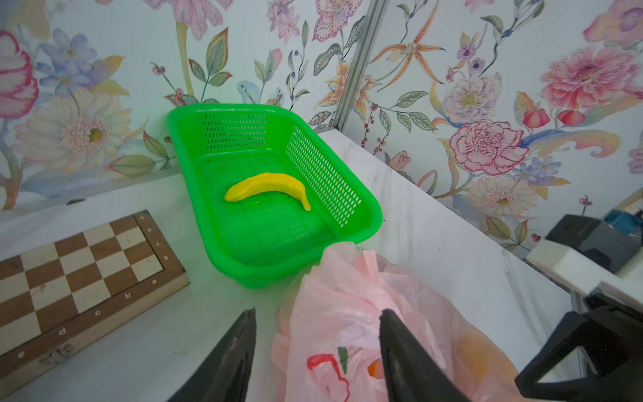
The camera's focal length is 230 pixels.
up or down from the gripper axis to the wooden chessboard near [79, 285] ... Down
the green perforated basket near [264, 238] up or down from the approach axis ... Down
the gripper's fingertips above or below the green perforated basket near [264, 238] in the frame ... Below
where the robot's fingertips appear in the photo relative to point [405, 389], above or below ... Above
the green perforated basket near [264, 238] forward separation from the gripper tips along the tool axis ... 10 inches
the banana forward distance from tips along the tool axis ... 13 inches
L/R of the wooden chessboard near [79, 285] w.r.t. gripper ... Left
